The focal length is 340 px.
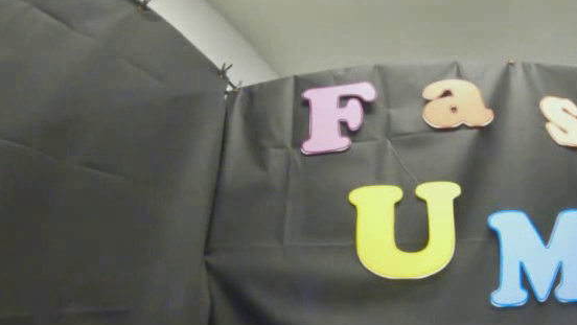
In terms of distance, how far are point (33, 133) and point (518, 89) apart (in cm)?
157.7

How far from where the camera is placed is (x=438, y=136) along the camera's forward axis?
1.089 m

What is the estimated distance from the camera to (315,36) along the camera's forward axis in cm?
273.4

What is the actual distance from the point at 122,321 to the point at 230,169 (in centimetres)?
73.9

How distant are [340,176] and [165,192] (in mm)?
577

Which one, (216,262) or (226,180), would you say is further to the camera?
(226,180)

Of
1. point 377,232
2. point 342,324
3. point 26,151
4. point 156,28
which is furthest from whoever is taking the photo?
point 156,28

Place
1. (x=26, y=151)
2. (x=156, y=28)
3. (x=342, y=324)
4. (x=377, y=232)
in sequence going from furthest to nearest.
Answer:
(x=156, y=28) > (x=377, y=232) > (x=342, y=324) > (x=26, y=151)

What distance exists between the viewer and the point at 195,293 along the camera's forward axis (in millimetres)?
963

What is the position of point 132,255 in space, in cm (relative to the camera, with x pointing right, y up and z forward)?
(-44.2, -26.8, 82.9)

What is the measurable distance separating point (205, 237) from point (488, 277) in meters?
0.937

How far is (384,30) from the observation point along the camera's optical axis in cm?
252.0

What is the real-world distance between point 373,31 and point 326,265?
92.74 inches

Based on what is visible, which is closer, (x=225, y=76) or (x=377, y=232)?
(x=377, y=232)

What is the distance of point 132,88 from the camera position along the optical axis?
1.029m

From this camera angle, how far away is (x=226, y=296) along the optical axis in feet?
3.285

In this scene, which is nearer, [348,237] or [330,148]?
[348,237]

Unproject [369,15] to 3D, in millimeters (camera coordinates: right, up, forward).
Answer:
(604, 1399, 2413)

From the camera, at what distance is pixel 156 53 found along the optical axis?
46.22 inches

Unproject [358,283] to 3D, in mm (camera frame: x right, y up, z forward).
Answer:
(207, -398, 904)

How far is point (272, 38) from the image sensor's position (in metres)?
2.833

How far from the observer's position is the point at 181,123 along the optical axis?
3.888ft

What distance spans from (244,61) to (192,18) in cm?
63.1
